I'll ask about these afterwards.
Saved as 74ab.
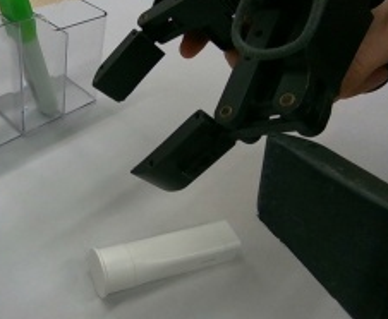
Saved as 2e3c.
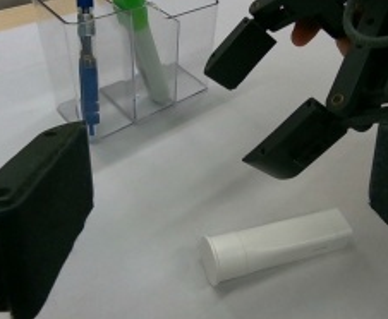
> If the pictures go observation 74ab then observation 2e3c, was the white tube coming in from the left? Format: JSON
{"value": "yes"}
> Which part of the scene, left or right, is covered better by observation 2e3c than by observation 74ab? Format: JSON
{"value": "left"}
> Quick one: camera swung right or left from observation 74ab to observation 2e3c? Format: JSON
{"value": "left"}
